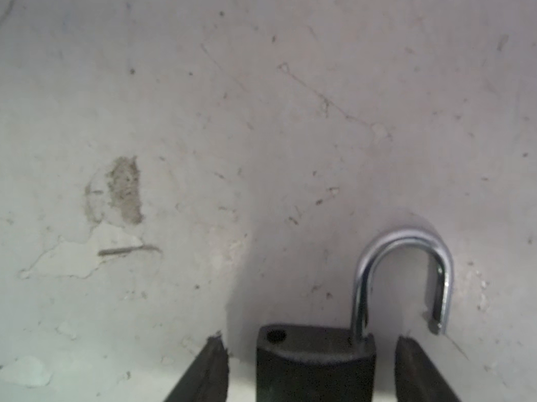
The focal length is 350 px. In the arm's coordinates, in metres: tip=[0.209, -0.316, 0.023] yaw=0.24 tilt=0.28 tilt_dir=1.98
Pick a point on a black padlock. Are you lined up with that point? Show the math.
Black padlock: pixel (314, 387)
Going straight down, the gripper lands at: (312, 363)
Gap right in the picture ≈ 0.000 m
Gap up in the picture ≈ -0.002 m
Picture right, in the arm's axes = (cos(yaw), sin(yaw)) = (cos(0.24), sin(0.24)) = (0.971, 0.238)
Picture up, in the arm's axes = (-sin(yaw), cos(yaw)) = (-0.238, 0.971)
Move = gap right × picture right + gap up × picture up = 0.000 × (0.971, 0.238) + (-0.002) × (-0.238, 0.971) = (0.000, -0.002) m
New position = tip + move = (0.209, -0.316) + (0.000, -0.002) = (0.209, -0.318) m
Length of the move = √(0.000² + (-0.002)²) = 0.002 m
Lined up (within 0.02 m)? 0.002 < 0.02, so yes
